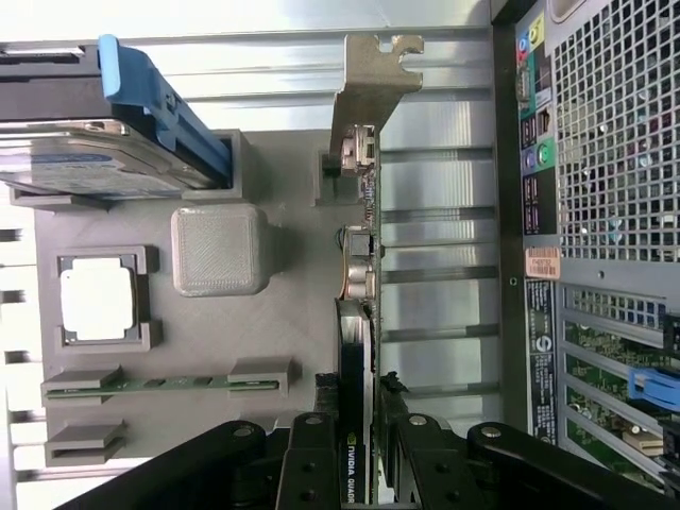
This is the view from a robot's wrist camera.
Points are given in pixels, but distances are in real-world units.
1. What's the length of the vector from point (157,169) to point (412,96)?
17.5 centimeters.
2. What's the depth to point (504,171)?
26.4 centimeters.
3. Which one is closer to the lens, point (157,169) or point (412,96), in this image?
Point (157,169).
